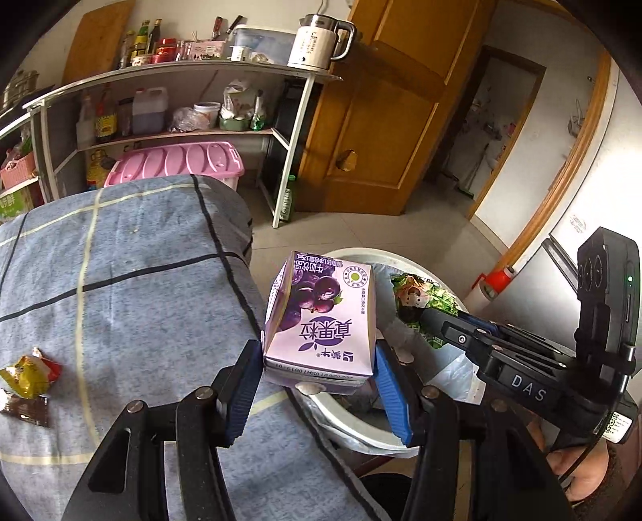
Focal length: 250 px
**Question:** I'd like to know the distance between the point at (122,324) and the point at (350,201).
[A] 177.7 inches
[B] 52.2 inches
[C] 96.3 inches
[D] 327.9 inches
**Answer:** B

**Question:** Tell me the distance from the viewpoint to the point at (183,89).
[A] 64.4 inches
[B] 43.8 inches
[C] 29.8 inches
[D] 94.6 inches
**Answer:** C

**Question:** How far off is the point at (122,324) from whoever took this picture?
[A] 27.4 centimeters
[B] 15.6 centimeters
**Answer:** B

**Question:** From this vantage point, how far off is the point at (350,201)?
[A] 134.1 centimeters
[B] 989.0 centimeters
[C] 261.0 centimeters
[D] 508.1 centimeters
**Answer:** A

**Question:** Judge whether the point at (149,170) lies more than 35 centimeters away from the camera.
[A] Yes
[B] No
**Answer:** A

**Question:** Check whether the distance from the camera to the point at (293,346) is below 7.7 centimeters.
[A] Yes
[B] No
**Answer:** B

